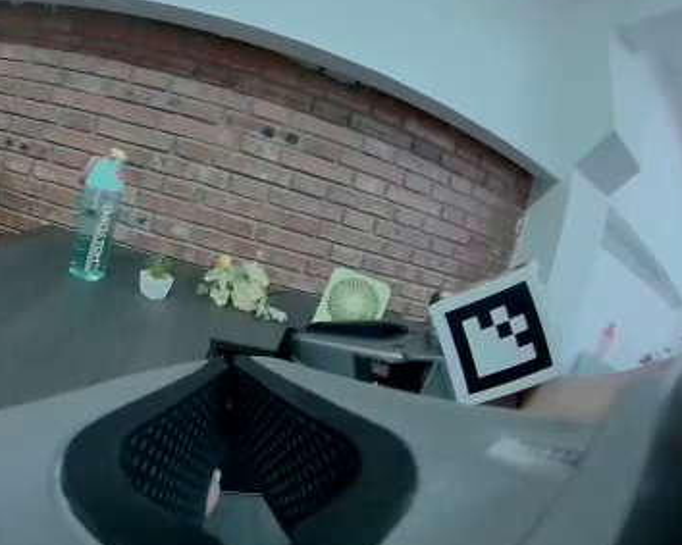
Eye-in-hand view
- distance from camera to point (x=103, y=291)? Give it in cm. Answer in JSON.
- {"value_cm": 44.1}
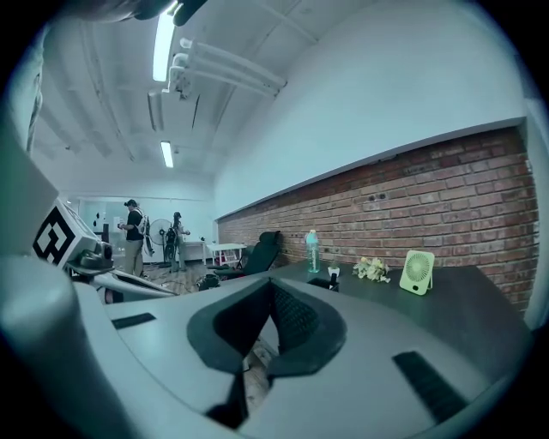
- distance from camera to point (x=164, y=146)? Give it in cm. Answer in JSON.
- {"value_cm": 219.6}
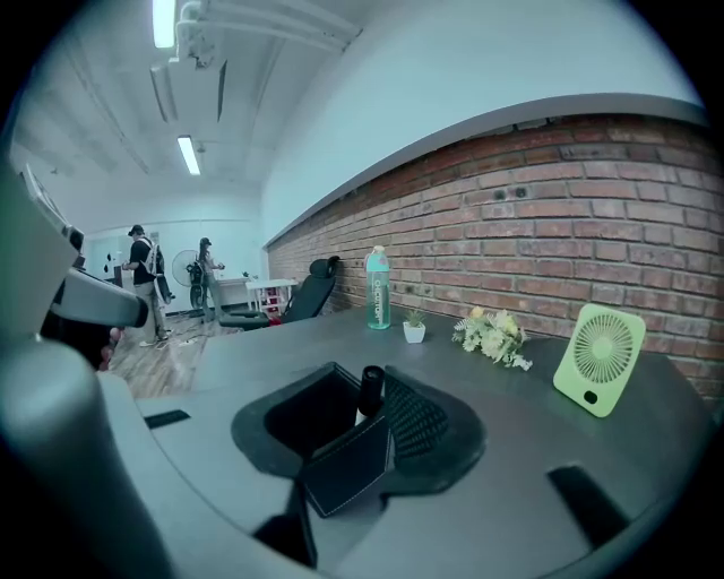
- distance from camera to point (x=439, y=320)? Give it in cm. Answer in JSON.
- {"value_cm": 62.0}
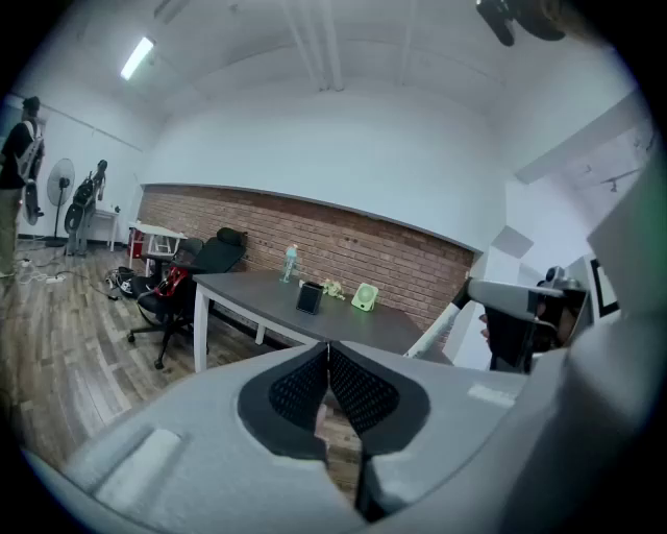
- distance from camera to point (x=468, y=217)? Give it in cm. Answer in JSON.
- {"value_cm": 104.1}
